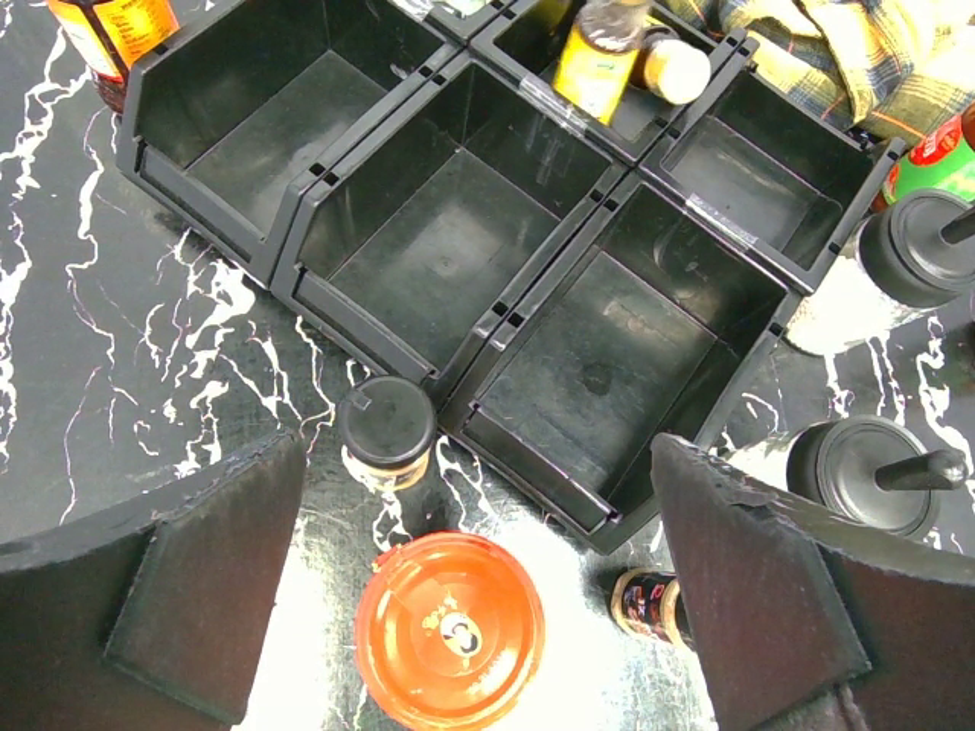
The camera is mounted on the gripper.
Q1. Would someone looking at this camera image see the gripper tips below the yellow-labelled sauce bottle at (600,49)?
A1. Yes.

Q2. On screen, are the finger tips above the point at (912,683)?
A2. Yes.

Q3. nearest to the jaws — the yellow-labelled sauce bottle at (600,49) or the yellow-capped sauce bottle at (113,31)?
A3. The yellow-labelled sauce bottle.

